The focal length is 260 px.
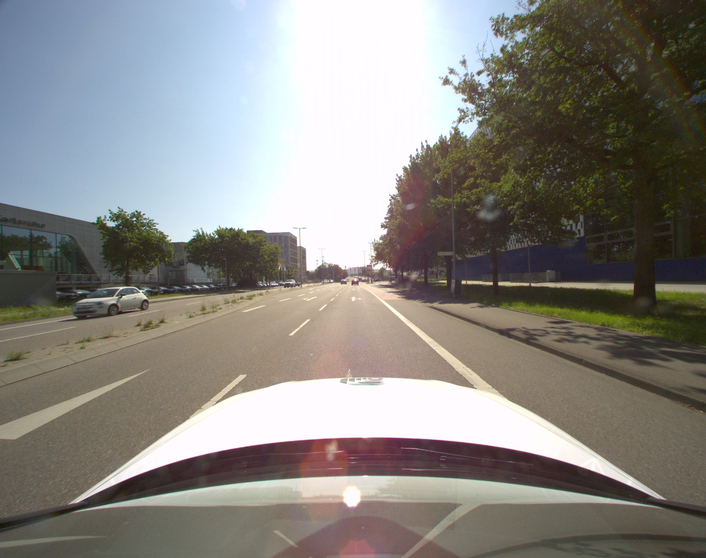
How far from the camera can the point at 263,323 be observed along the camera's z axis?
9287 mm

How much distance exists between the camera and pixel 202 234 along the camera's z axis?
4392 cm

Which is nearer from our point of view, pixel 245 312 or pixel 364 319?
pixel 364 319

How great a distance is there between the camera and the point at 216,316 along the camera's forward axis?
35.8 feet

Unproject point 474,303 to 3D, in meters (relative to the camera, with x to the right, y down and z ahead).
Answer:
(6.02, 1.32, 13.65)

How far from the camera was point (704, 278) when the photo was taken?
18446 mm

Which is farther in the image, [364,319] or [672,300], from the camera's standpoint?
[672,300]

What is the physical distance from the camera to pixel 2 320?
12.6 m

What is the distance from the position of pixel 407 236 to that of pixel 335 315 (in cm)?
2106

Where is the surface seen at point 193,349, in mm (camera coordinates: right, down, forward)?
(-3646, 1580, 5870)

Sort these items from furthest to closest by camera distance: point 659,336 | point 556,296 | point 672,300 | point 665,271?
point 665,271
point 556,296
point 672,300
point 659,336

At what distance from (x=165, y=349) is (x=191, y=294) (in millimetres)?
33063

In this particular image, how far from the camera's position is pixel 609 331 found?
6.17 meters

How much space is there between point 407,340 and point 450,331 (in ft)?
5.36

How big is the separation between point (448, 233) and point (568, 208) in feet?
24.3

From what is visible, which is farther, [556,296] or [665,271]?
[665,271]

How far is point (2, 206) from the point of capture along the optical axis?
101ft

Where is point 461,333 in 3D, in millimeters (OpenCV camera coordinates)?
(2797, 1482, 7128)

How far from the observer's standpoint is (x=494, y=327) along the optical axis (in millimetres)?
7454

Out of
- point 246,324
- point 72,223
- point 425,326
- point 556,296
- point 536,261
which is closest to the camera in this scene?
point 425,326

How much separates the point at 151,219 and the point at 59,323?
19.4 meters

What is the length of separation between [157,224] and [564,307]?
3524cm

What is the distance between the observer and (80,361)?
16.5 ft
